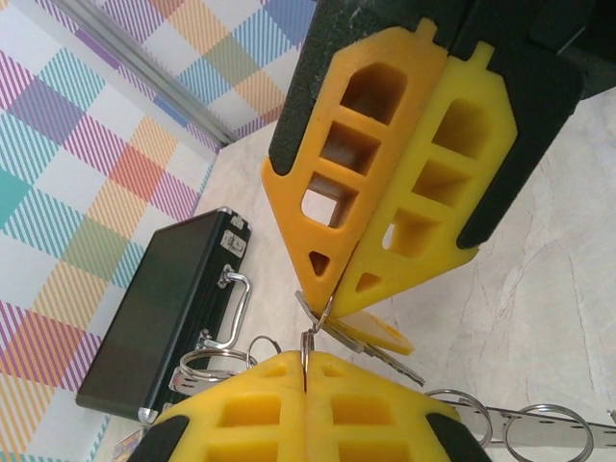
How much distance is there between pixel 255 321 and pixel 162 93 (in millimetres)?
596

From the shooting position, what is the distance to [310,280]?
8.7 centimetres

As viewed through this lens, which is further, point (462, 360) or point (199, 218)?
point (199, 218)

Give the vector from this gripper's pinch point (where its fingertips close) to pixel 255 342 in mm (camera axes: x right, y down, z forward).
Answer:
(-58, 98, 366)

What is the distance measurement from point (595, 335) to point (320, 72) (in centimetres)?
28.6

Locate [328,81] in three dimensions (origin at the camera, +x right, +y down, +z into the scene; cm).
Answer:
(0.5, -2.9, 7.2)

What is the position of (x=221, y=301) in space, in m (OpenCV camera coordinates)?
(-0.111, 0.095, 0.518)

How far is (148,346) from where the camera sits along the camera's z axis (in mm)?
481

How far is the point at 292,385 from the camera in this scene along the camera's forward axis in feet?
0.243

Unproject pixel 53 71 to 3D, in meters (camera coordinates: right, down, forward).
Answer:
(-0.443, -0.285, 0.664)

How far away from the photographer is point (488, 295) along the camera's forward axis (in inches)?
12.36

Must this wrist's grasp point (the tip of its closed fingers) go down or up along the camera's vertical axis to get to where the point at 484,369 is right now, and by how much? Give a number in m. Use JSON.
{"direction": "down", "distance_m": 0.069}

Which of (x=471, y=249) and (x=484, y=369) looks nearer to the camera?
(x=471, y=249)

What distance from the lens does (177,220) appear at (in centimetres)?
79.2

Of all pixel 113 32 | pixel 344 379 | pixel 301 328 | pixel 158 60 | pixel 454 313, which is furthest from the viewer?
pixel 158 60

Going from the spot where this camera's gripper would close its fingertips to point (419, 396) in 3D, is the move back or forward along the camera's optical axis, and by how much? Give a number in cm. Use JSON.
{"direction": "back", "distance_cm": 2.3}

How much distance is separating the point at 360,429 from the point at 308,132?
0.054 meters

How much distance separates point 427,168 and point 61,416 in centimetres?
68.1

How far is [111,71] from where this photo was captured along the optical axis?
75.2 cm

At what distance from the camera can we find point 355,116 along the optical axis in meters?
0.073

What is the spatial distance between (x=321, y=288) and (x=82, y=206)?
26.98 inches

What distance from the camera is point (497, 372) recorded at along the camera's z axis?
0.918 ft

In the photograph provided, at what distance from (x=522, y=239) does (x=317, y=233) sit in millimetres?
301

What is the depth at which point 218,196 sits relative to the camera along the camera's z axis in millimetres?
744

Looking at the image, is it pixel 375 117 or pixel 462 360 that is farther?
pixel 462 360

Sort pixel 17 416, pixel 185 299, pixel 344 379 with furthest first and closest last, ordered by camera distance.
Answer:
1. pixel 17 416
2. pixel 185 299
3. pixel 344 379

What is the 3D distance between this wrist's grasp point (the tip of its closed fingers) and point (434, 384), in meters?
0.251
